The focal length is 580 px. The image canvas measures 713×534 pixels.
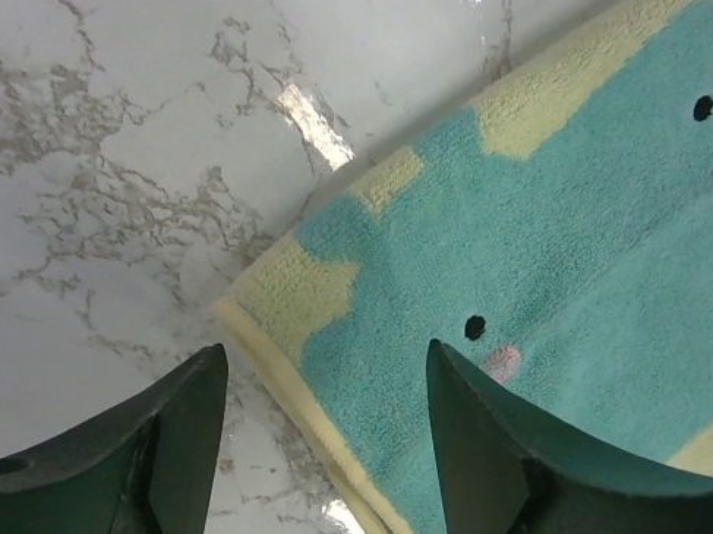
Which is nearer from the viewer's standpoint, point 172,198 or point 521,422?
point 521,422

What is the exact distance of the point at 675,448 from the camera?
250mm

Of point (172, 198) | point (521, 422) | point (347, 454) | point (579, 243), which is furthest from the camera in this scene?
point (579, 243)

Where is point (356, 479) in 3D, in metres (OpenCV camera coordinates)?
(0.000, 0.069, 0.184)

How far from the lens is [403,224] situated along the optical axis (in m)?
0.165

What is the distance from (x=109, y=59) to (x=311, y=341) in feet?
0.292

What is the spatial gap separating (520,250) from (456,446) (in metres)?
0.097

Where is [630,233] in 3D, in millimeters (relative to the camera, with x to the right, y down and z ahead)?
(97, -12, 207)

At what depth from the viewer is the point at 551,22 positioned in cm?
18.3

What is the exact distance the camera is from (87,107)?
13.6cm

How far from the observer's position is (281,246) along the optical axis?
0.155 meters

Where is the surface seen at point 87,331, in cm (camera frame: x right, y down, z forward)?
(-7.1, 1.7, 14.8)

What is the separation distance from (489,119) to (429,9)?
35mm

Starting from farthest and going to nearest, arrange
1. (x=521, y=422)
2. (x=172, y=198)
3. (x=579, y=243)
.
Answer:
(x=579, y=243)
(x=172, y=198)
(x=521, y=422)

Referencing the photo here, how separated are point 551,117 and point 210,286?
11.5 cm

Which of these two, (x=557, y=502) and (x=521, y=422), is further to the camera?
(x=521, y=422)

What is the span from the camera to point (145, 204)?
147mm

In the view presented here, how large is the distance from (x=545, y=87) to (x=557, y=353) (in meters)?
0.092

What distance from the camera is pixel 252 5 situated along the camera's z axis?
14.6 centimetres

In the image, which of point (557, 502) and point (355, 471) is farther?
point (355, 471)

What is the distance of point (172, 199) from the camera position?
149 mm

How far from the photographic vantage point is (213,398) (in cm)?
12.6
